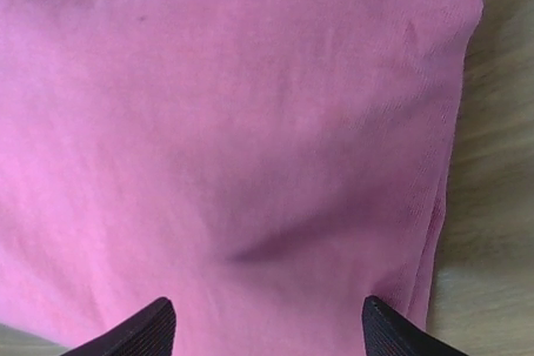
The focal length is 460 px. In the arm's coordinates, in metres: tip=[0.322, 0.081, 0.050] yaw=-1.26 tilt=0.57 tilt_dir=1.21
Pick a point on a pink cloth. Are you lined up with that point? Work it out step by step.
Pink cloth: at (219, 138)
Going straight down, the gripper lands at: (287, 281)
Gap right in the image ~ -0.020 m
Gap up in the image ~ 0.050 m
Image right, in the arm's axes = (cos(yaw), sin(yaw)) = (cos(-1.26), sin(-1.26)) = (0.306, -0.952)
Image up, in the arm's axes = (-sin(yaw), cos(yaw)) = (0.952, 0.306)
Move = gap right * image right + gap up * image up = -0.020 * (0.306, -0.952) + 0.050 * (0.952, 0.306) = (0.041, 0.034) m
New position = tip + move = (0.322, 0.081) + (0.041, 0.034) = (0.363, 0.115) m
Length of the move = sqrt(0.041**2 + 0.034**2) = 0.053 m
Lined up (within 0.02 m)? 0.053 >= 0.02, so no
